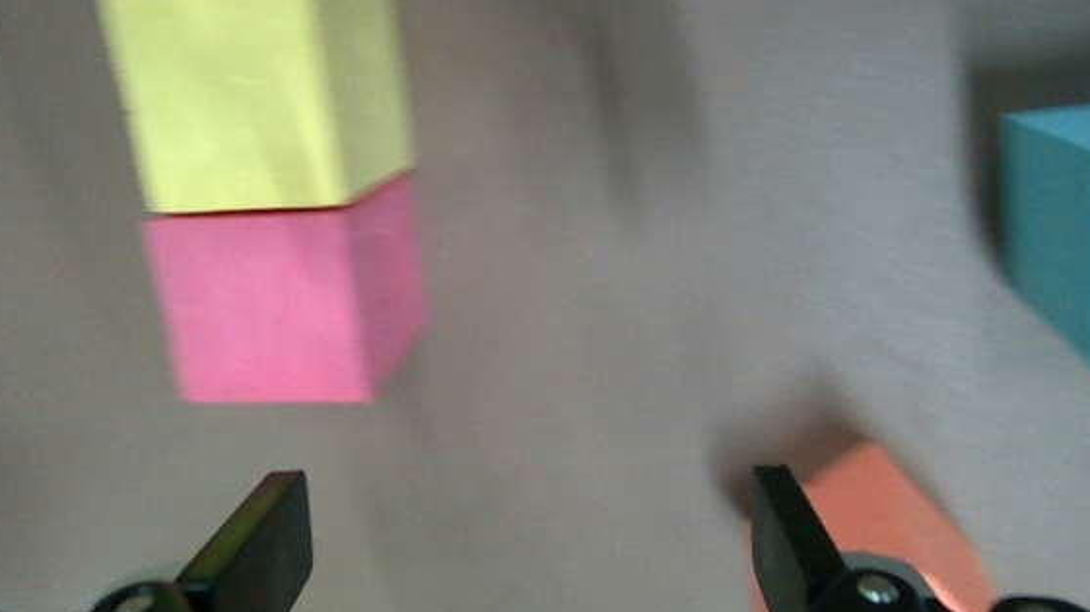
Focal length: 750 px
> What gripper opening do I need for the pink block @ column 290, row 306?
Approximately 8.1 centimeters
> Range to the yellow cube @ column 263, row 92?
Approximately 20.4 centimeters
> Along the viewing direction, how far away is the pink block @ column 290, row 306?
Approximately 21.8 centimeters
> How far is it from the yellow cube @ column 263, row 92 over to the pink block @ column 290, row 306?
Approximately 6.2 centimeters
